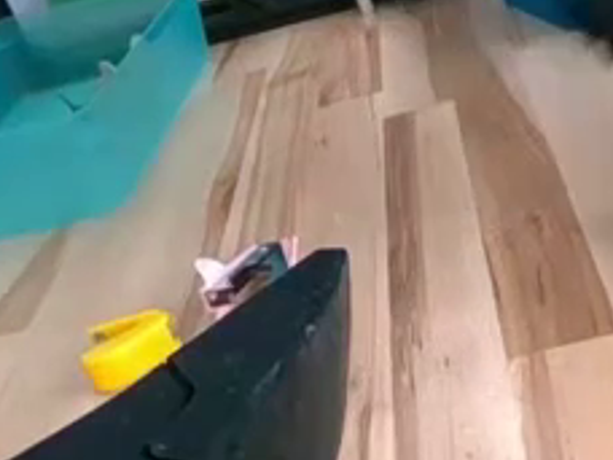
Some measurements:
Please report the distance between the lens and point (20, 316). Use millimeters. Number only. 471
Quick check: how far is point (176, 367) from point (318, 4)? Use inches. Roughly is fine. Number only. 27
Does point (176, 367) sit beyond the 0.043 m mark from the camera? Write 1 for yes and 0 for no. 1
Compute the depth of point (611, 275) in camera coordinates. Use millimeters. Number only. 342
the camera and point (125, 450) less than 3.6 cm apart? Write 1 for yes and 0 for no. 0
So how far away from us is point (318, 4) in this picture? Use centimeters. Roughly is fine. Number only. 72
